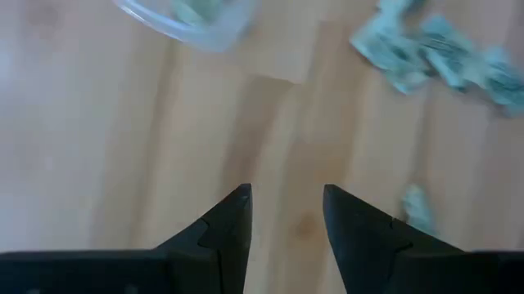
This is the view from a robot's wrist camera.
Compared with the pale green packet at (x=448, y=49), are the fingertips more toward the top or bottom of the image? bottom
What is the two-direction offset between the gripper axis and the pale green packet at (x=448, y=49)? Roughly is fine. right: 12 cm, then up: 6 cm
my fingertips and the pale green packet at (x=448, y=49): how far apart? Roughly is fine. 16 cm
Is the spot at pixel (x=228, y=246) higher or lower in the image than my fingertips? lower
